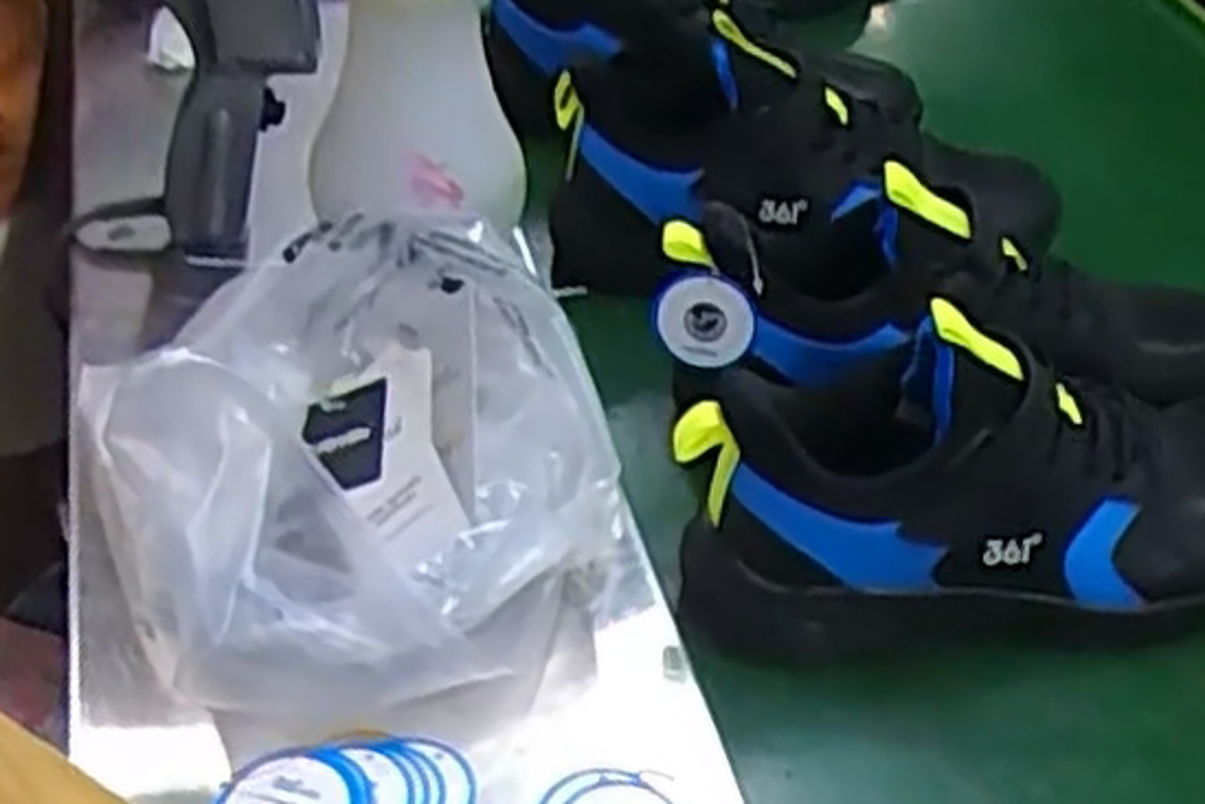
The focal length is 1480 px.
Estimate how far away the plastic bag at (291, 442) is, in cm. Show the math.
Edge pixels: (92, 476), (621, 476)
True size ≈ 21.4 cm
Size in pixels = 621 − 92 = 529 px
Distance = focal length × true size / size in pixels = 1480 × 21.4 / 529 = 59.9 cm
